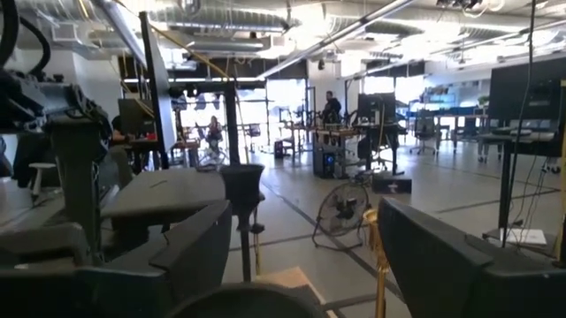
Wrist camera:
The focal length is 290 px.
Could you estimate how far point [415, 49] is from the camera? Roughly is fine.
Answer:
I'd say 5.2 m.
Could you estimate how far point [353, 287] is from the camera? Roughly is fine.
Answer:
I'd say 1.9 m.
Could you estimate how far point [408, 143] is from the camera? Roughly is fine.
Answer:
I'd say 5.3 m.
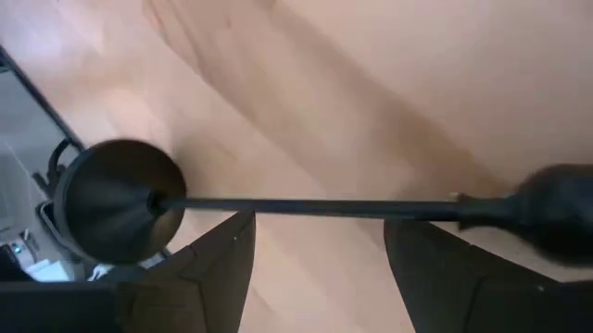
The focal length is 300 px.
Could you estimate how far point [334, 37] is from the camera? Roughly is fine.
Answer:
I'd say 0.1 m.
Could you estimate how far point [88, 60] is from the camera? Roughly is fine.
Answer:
I'd say 0.2 m.
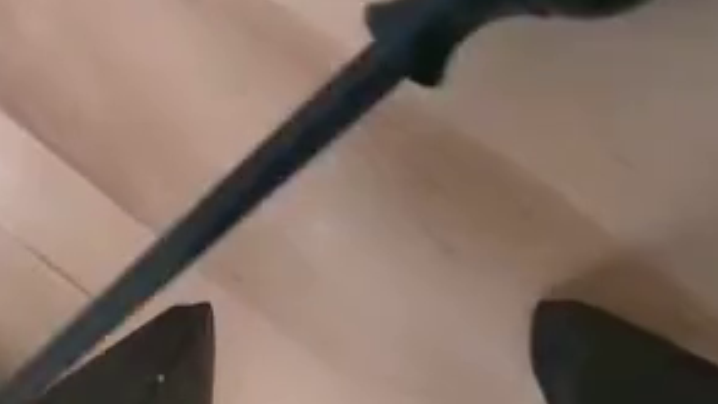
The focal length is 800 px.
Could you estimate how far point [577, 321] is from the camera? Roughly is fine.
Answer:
I'd say 0.1 m.
